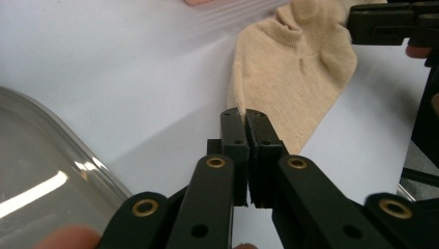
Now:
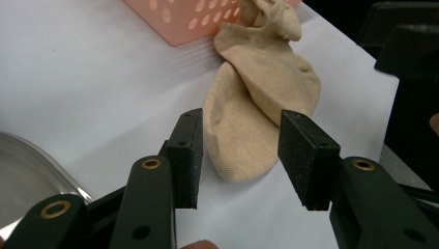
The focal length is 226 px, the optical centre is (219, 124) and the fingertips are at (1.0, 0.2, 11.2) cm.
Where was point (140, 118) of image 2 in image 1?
[156, 82]
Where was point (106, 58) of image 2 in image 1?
[117, 14]
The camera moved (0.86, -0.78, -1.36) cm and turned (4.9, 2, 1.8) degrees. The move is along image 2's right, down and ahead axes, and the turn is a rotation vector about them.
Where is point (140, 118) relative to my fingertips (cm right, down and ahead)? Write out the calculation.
Match in image 1: (156, 82)
Lens distortion: small
Without the rotation = (156, 82) rotated by (-4.9, -2, -1.8) degrees = (147, 104)
Parallax in y = 104 - 118 = -14 px
Pixels from centre = 104 - 124 = -20 px
Depth = (focal length * move down - pixels from centre * move ahead) / parallax = (226 * (-0.78) - (-20) * (-1.36)) / (-14) = (-176.28 - 27.2) / (-14) = -203.48 / (-14) = 14.5 cm
Right of the camera = (x - centre x) * depth / focal length = (140 - 219) * 14.5 / 226 = -5.1 cm
Down from the camera = (y - centre y) * depth / focal length = (118 - 124) * 14.5 / 226 = -0.4 cm
From the fingertips = (right, down, depth) - fingertips = (-5.1, -0.4, 14.5) - (1.0, 0.2, 11.2) = (-6.1, -0.6, 3.3) cm
Between the fingers? no
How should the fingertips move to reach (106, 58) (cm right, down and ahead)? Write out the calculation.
Match in image 1: (117, 14)
Lens distortion: small
Without the rotation = (117, 14) rotated by (-4.9, -2, -1.8) degrees = (108, 39)
Parallax in y = 39 - 58 = -19 px
Pixels from centre = 39 - 124 = -85 px
Depth = (focal length * move down - pixels from centre * move ahead) / parallax = (226 * (-0.78) - (-85) * (-1.36)) / (-19) = (-176.28 - 115.6) / (-19) = -291.88 / (-19) = 15.4 cm
Right of the camera = (x - centre x) * depth / focal length = (106 - 219) * 15.4 / 226 = -7.7 cm
Down from the camera = (y - centre y) * depth / focal length = (58 - 124) * 15.4 / 226 = -4.5 cm
From the fingertips = (right, down, depth) - fingertips = (-7.7, -4.5, 15.4) - (1.0, 0.2, 11.2) = (-8.7, -4.7, 4.2) cm
Between the fingers? no
